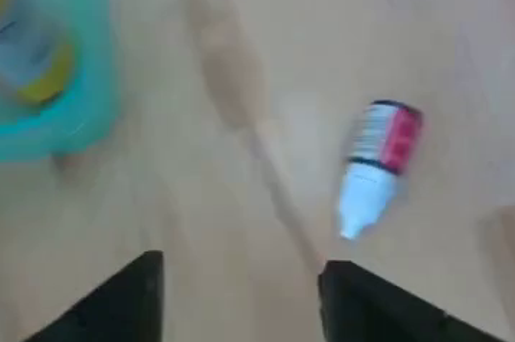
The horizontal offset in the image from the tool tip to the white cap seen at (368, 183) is four centimetres to the right.
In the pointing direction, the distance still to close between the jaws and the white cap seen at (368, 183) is five centimetres.
